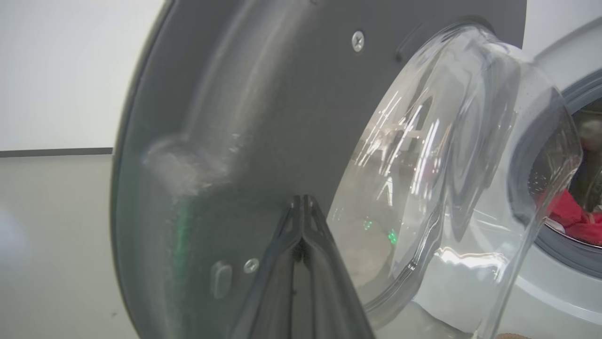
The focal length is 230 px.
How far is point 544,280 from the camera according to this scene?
384 mm

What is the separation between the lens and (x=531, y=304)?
1.301ft

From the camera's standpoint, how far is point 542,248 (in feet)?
1.225

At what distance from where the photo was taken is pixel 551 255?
369 mm

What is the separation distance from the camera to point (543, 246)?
37.1cm
